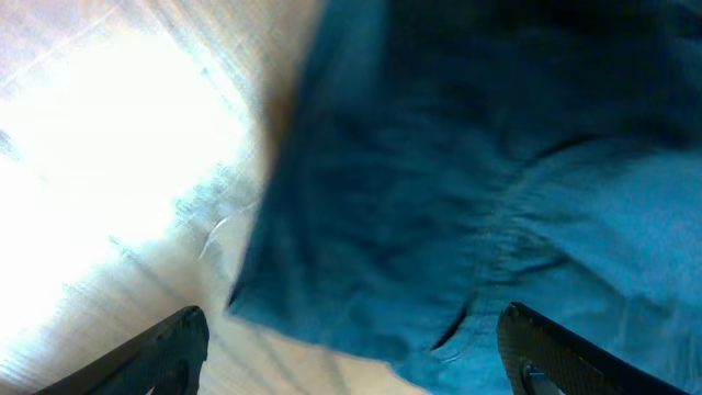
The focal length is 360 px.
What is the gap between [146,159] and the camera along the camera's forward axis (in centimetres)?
13.9

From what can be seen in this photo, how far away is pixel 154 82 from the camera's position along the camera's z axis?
5.10 inches

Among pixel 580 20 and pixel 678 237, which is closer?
pixel 580 20

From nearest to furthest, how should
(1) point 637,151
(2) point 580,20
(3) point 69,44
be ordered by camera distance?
(3) point 69,44 < (2) point 580,20 < (1) point 637,151

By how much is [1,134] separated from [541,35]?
0.212m

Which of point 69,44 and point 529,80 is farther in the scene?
point 529,80

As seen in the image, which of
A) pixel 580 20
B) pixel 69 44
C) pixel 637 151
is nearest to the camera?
pixel 69 44

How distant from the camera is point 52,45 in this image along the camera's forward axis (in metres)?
0.120

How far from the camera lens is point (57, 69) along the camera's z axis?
0.123 m

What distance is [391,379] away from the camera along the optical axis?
21.0cm

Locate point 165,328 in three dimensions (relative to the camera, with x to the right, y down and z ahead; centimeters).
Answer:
(-4.1, 2.8, 7.7)

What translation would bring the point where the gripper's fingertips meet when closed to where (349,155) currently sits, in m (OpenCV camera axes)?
(-0.001, -0.052, 0.060)

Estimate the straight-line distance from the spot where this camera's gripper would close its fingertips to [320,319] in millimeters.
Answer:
91

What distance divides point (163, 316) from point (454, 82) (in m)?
0.170

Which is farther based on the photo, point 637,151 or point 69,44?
point 637,151

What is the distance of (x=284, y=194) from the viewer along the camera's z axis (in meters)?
0.155

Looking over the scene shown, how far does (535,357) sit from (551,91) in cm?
12.9

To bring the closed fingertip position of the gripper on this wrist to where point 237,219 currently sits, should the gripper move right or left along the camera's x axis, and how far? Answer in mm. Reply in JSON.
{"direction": "left", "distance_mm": 49}

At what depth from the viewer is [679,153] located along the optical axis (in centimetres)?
18.0

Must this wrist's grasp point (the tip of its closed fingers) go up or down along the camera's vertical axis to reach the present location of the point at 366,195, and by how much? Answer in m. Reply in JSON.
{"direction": "up", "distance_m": 0.035}

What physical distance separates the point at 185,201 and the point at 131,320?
67 mm

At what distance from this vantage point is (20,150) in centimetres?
13.0

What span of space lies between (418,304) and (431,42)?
0.421ft

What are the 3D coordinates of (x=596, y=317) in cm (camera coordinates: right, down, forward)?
(14.9, 7.3, 21.6)

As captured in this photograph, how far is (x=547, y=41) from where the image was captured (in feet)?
0.495

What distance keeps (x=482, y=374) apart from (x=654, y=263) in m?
0.120

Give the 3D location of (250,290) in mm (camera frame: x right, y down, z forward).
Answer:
(-48, 44, 168)
